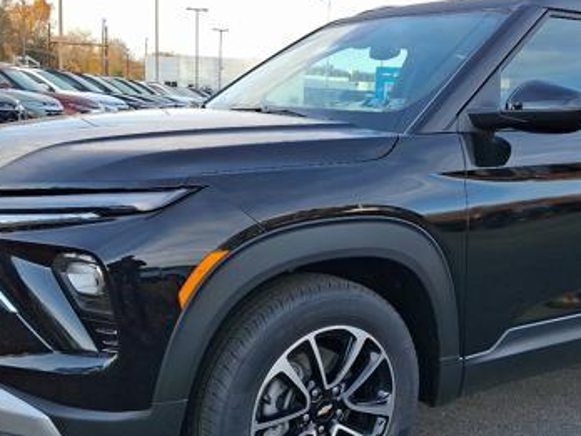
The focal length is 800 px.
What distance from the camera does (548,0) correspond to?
3127 mm

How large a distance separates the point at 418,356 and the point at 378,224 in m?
0.61

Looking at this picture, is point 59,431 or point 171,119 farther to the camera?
point 171,119

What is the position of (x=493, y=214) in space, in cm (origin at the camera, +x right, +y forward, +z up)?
(71, 276, 1)

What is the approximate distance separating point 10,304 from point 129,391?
0.39m

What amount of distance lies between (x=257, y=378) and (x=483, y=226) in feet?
3.15

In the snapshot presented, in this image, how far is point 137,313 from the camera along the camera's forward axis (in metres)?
2.16

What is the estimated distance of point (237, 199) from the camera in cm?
229

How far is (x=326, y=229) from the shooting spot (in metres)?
2.42

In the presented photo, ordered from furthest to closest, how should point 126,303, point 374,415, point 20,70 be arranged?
1. point 20,70
2. point 374,415
3. point 126,303

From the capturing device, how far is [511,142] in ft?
9.30

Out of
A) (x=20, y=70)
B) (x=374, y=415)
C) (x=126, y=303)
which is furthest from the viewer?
(x=20, y=70)

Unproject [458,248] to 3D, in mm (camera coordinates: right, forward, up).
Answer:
(574, 2698, -103)

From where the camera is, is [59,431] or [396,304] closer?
[59,431]

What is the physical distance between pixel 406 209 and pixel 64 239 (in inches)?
41.7

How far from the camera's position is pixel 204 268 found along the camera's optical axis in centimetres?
222

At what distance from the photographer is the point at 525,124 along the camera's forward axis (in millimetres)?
2673

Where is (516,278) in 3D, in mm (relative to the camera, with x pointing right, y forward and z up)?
(828, 2869, -220)

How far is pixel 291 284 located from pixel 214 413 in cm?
45

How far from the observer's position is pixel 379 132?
2.70 meters

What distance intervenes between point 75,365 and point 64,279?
0.77 feet

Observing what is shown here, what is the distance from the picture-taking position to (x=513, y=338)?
2.93m

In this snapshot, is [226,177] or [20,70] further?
[20,70]
